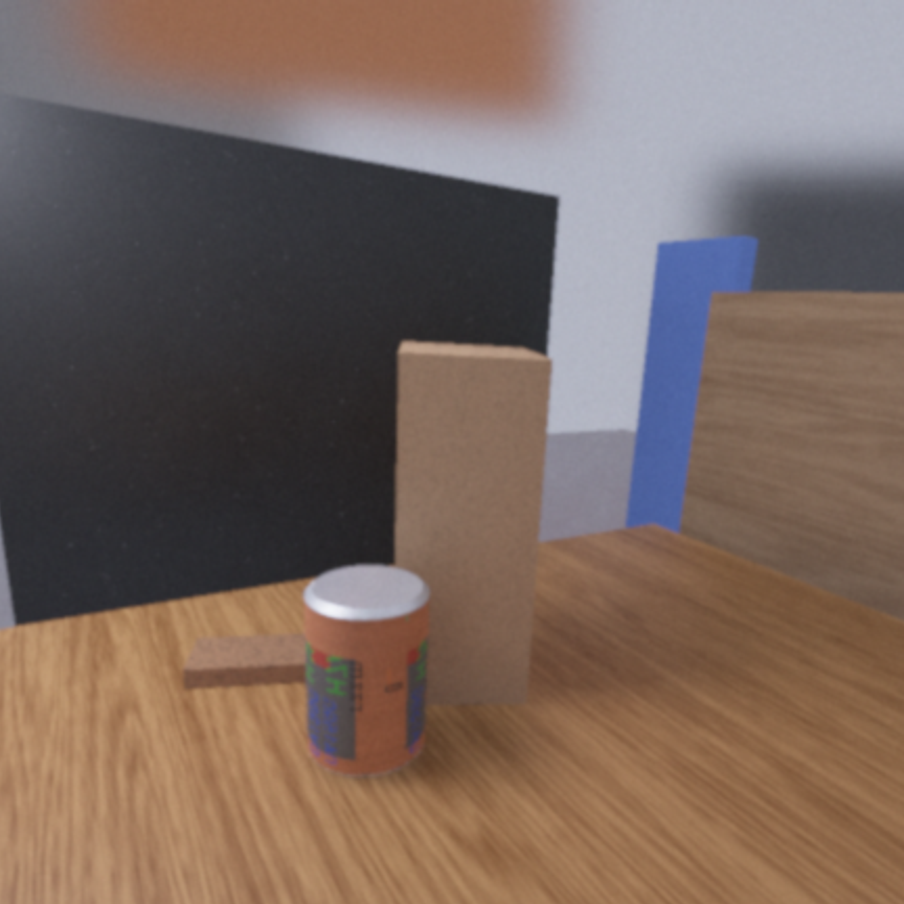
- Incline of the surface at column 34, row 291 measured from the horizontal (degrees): 90
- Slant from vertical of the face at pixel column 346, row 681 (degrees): 0
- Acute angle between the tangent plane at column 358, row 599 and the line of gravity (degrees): 89
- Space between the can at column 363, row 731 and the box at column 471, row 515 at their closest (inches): 0.3
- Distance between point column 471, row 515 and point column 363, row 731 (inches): 5.8
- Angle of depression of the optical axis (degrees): 12
